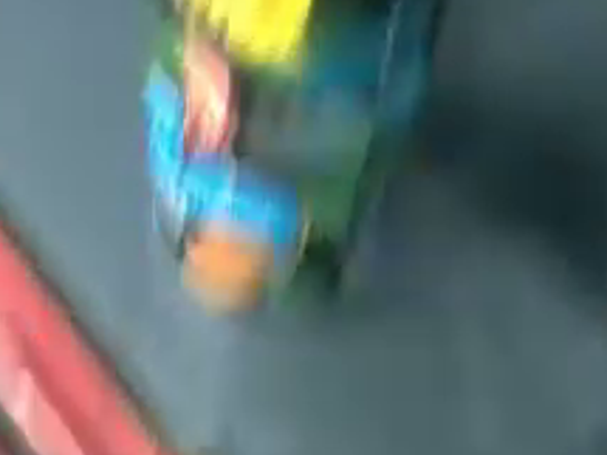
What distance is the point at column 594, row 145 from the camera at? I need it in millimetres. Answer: 332mm
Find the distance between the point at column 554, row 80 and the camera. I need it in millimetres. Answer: 347mm
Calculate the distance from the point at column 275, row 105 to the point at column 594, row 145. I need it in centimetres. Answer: 16.9cm
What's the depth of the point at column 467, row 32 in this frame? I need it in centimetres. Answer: 35.8cm
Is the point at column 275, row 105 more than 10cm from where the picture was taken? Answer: yes
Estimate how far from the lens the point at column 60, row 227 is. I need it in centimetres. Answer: 29.9cm
